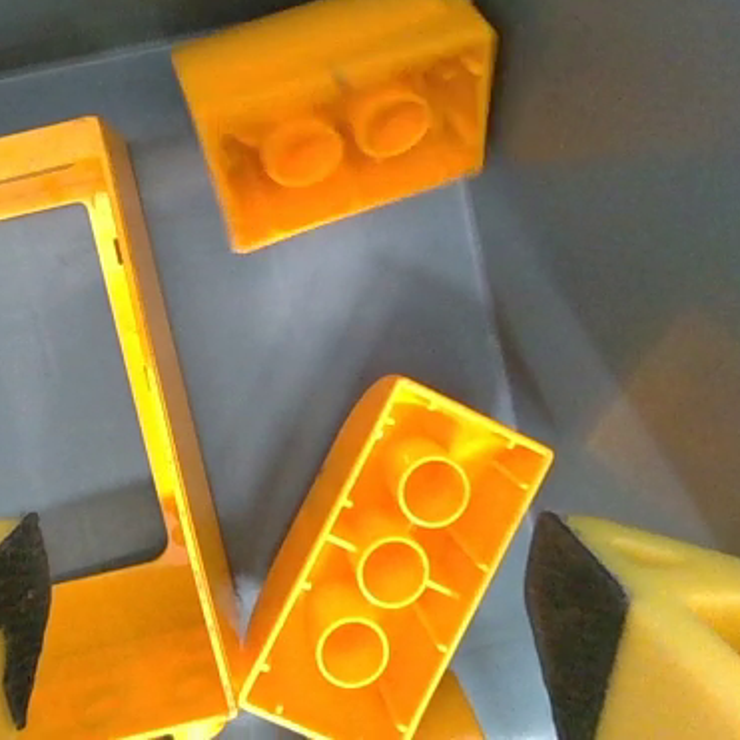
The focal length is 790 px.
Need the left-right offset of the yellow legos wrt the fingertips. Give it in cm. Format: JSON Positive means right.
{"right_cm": 0.8}
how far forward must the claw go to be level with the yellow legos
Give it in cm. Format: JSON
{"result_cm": 5.9}
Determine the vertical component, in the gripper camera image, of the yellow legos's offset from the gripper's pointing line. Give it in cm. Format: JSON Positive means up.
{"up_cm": 3.8}
